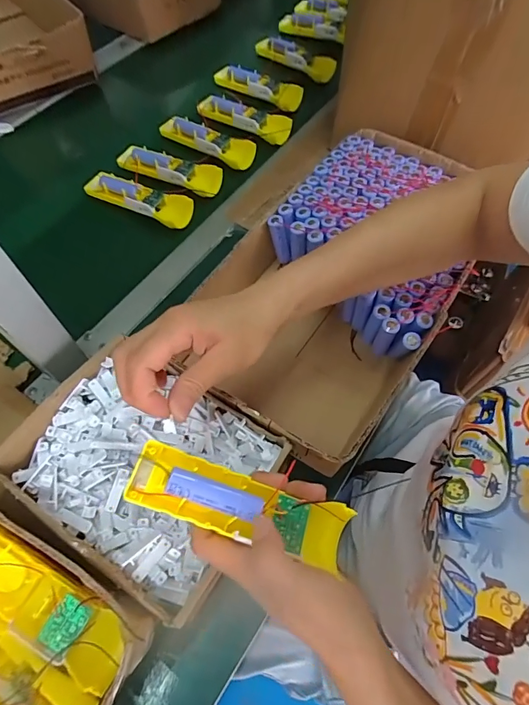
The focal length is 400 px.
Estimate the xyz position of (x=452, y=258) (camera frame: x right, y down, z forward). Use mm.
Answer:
(170, -83, 370)

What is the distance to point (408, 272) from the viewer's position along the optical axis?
0.36 meters

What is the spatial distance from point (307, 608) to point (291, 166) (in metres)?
0.58

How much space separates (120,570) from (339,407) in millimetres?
263

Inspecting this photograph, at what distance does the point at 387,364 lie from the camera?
1.523 feet

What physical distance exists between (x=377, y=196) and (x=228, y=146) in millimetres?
270

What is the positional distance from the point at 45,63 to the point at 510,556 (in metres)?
0.84

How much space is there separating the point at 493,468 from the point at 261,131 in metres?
0.59

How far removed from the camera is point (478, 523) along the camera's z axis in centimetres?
22.9

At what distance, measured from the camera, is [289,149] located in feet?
2.07

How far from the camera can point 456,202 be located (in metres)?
0.34

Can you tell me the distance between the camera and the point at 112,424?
1.225 feet

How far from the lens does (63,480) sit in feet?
1.14

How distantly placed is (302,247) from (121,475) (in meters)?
0.32

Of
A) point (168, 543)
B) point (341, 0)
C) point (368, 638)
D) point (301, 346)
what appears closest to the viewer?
point (368, 638)

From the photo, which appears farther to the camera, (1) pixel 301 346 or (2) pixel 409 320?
(1) pixel 301 346

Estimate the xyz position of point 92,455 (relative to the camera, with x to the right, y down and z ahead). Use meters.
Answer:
(-0.156, 0.094, 0.357)

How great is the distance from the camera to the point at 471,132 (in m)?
0.53

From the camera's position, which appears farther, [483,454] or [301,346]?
[301,346]

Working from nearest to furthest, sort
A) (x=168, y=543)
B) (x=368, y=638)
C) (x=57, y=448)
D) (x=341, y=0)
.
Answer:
(x=368, y=638)
(x=168, y=543)
(x=57, y=448)
(x=341, y=0)

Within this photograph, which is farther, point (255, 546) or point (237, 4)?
point (237, 4)

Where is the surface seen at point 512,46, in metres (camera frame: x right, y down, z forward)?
(0.262, -0.322, 0.449)

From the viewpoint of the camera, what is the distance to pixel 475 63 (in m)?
0.47
